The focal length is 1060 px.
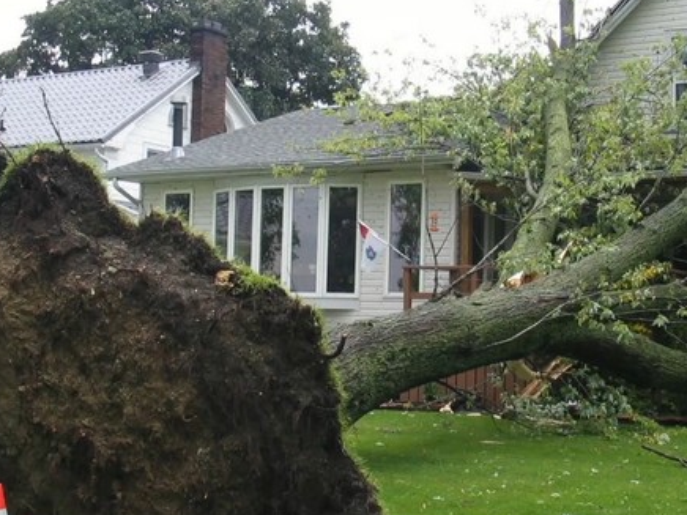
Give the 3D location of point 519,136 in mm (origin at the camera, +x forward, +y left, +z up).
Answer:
(12674, -2114, 1461)

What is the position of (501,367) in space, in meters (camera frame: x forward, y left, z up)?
(12.35, -1.85, -1.29)

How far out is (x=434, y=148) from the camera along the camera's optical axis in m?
15.0

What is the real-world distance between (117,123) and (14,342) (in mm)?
22121

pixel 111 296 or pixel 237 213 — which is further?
pixel 237 213

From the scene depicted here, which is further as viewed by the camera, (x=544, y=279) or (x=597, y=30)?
(x=597, y=30)

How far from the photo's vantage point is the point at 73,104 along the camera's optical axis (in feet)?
97.0

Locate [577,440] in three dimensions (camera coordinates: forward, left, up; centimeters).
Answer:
(1093, -243, -190)

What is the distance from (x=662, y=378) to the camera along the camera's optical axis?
11182 millimetres

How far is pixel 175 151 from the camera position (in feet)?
65.6

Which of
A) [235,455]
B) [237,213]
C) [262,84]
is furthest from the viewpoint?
[262,84]

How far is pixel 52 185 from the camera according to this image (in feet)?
20.0

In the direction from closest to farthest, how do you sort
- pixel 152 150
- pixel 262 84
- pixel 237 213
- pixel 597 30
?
pixel 597 30, pixel 237 213, pixel 152 150, pixel 262 84

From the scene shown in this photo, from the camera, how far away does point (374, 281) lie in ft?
55.6

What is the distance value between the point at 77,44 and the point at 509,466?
1569 inches

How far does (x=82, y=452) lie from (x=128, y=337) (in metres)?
0.61

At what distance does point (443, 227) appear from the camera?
16.6m

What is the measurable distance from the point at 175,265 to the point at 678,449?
20.2 feet

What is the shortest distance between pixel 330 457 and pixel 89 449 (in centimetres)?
130

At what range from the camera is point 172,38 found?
1820 inches

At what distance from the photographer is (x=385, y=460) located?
977 centimetres

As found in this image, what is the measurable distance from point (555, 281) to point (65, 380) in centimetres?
543

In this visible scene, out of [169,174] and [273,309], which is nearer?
[273,309]
